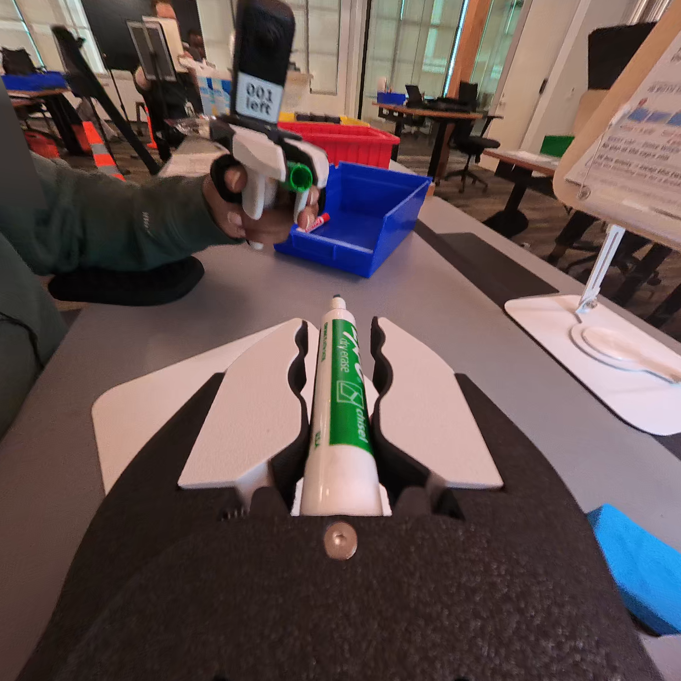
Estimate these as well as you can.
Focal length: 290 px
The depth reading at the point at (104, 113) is 3580 mm.
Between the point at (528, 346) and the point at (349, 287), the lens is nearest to the point at (528, 346).
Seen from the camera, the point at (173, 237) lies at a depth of 342 mm.
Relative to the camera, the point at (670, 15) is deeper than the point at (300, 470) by 200 mm.
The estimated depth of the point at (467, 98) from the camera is 3475 mm.
